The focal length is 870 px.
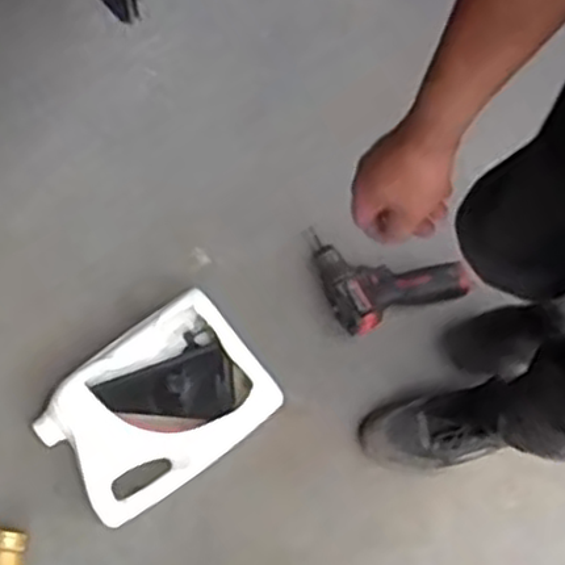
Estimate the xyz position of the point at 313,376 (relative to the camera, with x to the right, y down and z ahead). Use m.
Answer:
(0.045, 0.139, 1.289)

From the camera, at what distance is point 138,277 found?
1313mm

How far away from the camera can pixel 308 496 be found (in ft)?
4.051

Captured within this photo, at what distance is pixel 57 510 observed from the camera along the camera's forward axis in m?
1.183

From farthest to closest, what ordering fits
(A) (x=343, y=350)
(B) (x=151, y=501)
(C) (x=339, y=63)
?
(C) (x=339, y=63) → (A) (x=343, y=350) → (B) (x=151, y=501)

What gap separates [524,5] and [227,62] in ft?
3.174

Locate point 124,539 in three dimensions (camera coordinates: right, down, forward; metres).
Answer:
(-0.214, 0.347, 1.151)

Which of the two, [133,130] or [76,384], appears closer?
[76,384]

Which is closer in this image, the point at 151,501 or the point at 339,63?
the point at 151,501

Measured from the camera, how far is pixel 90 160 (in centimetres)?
136.8

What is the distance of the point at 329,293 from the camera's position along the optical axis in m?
1.303

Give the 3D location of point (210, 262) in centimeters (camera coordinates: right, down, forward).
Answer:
(-10.9, -3.0, 132.4)

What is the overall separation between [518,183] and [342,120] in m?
0.665

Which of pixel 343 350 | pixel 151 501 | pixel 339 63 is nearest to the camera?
pixel 151 501

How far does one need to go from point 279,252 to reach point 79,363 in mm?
341

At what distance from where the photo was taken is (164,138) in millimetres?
1395

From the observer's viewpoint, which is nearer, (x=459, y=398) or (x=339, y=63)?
(x=459, y=398)

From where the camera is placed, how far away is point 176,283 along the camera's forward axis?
1318mm

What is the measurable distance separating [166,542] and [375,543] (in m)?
0.302

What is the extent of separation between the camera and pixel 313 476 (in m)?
1.243

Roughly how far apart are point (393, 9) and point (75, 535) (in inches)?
38.09

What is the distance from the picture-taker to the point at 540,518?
1.241 meters

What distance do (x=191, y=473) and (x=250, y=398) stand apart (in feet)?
0.429
